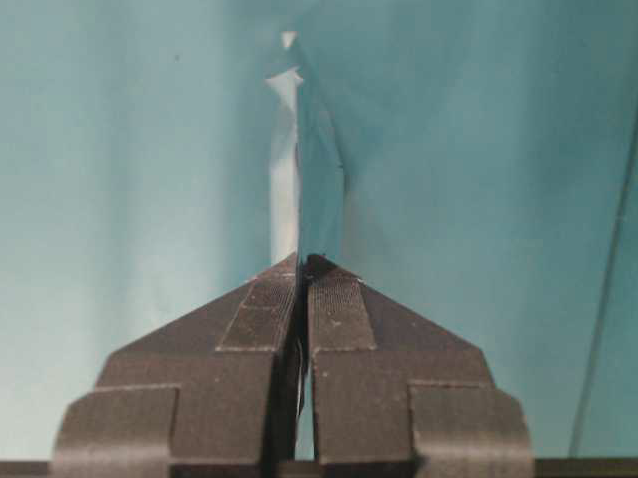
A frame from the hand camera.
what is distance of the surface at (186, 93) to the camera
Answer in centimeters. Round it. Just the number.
29

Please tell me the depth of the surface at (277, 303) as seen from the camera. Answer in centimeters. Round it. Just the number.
11

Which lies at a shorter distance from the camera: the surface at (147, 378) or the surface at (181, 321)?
surface at (147, 378)

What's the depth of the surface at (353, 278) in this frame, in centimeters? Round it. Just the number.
13

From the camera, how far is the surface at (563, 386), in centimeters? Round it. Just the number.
33

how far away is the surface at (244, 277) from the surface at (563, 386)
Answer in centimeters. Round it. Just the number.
17

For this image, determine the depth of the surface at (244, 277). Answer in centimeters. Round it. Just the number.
32

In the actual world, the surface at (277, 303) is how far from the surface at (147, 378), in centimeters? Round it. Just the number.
4

